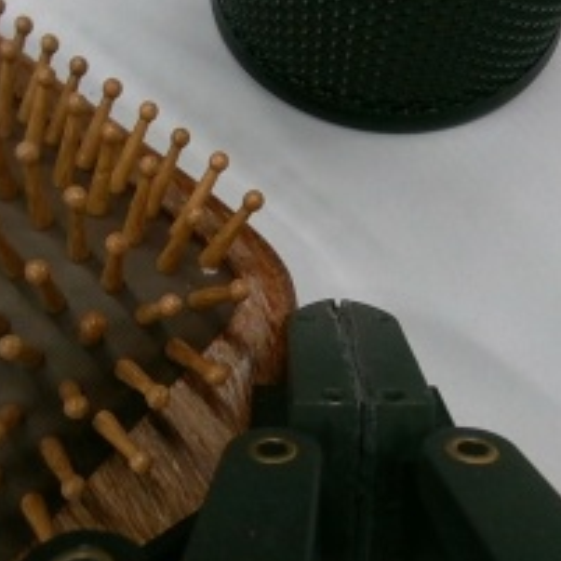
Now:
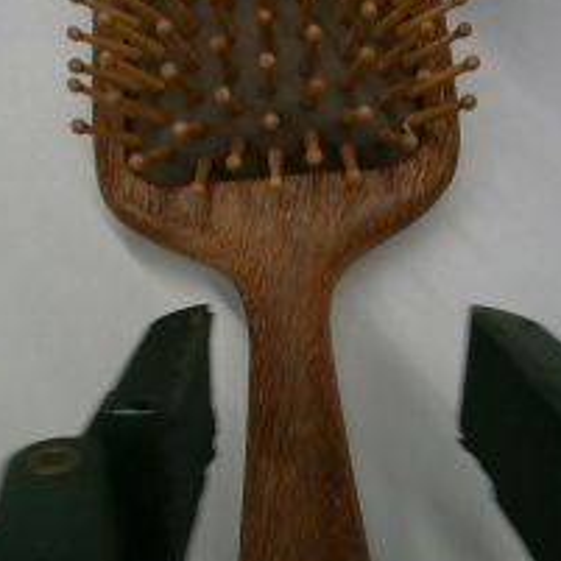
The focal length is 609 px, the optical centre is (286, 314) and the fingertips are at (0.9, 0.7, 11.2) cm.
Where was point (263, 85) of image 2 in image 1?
[24, 367]
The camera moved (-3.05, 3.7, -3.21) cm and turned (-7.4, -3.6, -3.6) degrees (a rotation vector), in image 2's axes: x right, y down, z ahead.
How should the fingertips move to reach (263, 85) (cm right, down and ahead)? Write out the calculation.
Same point in image 1: (24, 367)
Lens distortion: small
Corrected for the turn = (24, 367) rotated by (7.4, 3.6, 3.6) degrees = (68, 273)
Shift in x = 68 - 263 = -195 px
Pixels from centre = 68 - 286 = -218 px
Depth = (focal length * move right - pixels from centre * move ahead) / shift = (609 * (-3.05) - (-218) * (-3.21)) / (-195) = (-1857.45 - 699.78) / (-195) = -2557.23 / (-195) = 13.1 cm
Right of the camera = (x - centre x) * depth / focal length = (263 - 286) * 13.1 / 609 = -0.5 cm
Down from the camera = (y - centre y) * depth / focal length = (85 - 314) * 13.1 / 609 = -4.9 cm
Offset = (right, down, depth) - fingertips = (-0.5, -4.9, 13.1) - (0.9, 0.7, 11.2) = (-1.4, -5.6, 1.9) cm
Between the fingers? no
